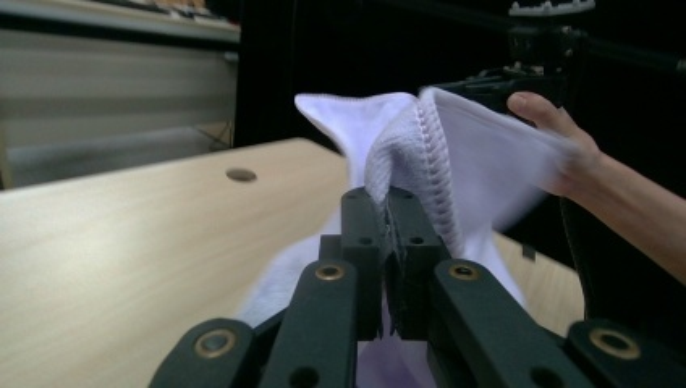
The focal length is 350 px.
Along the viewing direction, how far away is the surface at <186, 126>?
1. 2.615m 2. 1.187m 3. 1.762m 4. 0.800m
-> 3
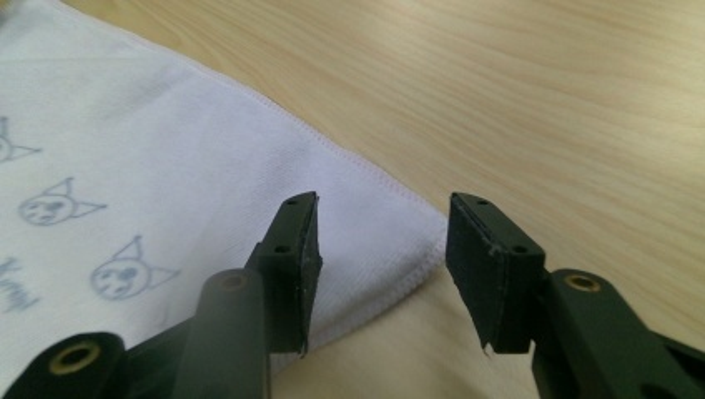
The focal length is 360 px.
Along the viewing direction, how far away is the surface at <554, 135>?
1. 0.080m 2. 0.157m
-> 2
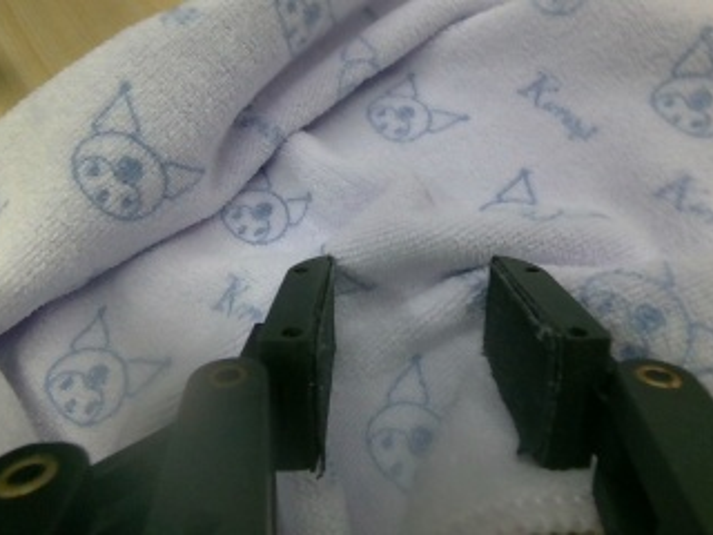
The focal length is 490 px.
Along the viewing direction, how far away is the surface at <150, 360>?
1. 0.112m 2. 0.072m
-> 1
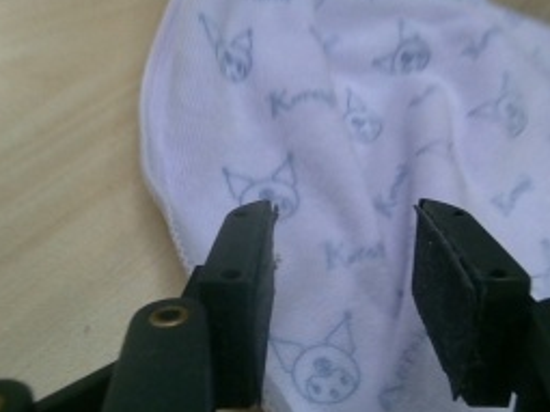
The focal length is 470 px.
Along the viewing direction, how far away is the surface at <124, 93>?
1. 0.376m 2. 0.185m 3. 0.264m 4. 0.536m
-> 2
